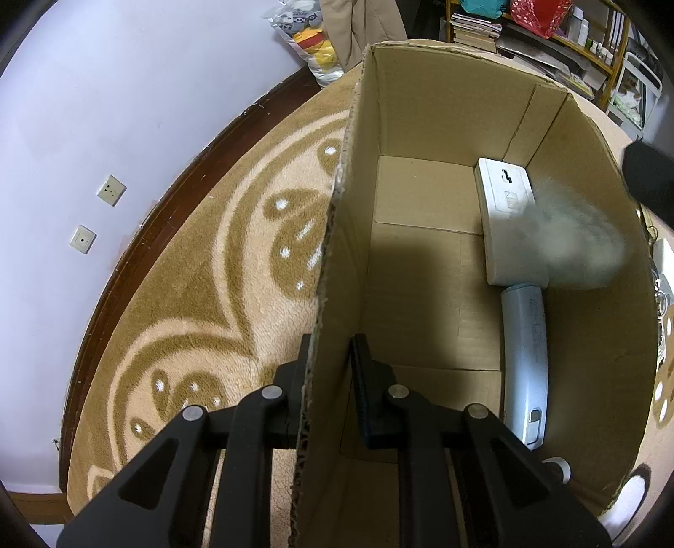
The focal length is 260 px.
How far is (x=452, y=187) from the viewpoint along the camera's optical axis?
0.186 metres

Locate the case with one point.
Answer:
[576,249]

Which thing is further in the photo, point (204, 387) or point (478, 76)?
point (204, 387)

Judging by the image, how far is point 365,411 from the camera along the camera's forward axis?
0.232 feet

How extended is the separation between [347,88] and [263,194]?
0.201 metres

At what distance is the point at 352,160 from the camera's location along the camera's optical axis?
8.6cm

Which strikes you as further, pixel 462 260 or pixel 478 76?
pixel 462 260

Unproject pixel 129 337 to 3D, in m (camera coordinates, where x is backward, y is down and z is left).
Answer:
(-0.218, 0.070, 0.228)

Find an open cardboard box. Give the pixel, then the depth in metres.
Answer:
(442, 84), 0.123 metres

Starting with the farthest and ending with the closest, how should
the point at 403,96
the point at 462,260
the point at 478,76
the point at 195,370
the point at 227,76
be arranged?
the point at 227,76
the point at 195,370
the point at 462,260
the point at 403,96
the point at 478,76

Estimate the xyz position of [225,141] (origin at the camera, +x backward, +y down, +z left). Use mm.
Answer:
(-880, -539, 434)

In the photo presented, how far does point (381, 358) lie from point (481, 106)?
0.605ft

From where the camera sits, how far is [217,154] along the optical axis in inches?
34.87

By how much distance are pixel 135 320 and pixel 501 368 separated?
344 mm

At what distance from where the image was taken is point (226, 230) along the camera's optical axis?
23.5 cm

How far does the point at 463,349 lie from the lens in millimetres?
150

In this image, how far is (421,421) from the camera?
6.2 centimetres

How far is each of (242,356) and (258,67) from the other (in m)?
1.087

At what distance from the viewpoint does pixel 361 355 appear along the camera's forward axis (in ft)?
0.316
